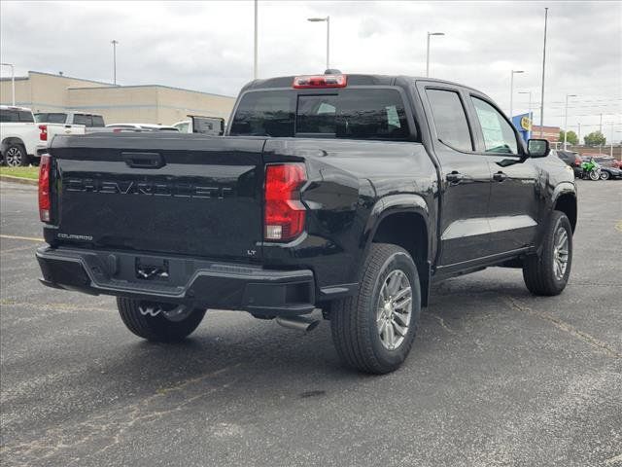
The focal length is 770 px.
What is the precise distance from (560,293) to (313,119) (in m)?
3.30

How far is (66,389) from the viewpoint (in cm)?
484

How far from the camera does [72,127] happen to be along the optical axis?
1011 inches

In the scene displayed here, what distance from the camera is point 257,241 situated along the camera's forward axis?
420cm

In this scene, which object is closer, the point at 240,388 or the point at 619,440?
the point at 619,440

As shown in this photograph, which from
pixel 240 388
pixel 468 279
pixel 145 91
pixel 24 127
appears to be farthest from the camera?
pixel 145 91

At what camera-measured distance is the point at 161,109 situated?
209ft

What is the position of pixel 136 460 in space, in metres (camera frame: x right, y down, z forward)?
(-0.84, 1.09, 3.68)

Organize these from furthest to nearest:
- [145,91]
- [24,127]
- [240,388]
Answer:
[145,91] > [24,127] > [240,388]

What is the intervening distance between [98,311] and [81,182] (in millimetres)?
2661

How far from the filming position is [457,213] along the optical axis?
18.8 feet

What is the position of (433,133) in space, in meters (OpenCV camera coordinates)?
(0.90, -0.73, 5.62)

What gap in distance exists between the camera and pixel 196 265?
4.34 metres

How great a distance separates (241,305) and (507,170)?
128 inches

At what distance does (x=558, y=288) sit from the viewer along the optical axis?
7531 mm

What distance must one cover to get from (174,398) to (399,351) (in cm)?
147

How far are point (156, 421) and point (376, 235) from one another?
6.18 ft

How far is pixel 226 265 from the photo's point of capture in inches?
168

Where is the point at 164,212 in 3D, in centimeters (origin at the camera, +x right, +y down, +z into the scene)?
(-85, -12, 445)

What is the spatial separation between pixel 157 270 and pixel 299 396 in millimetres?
1122

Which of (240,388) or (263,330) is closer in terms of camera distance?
(240,388)

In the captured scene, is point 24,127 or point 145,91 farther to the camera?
point 145,91

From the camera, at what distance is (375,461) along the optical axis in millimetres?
3596
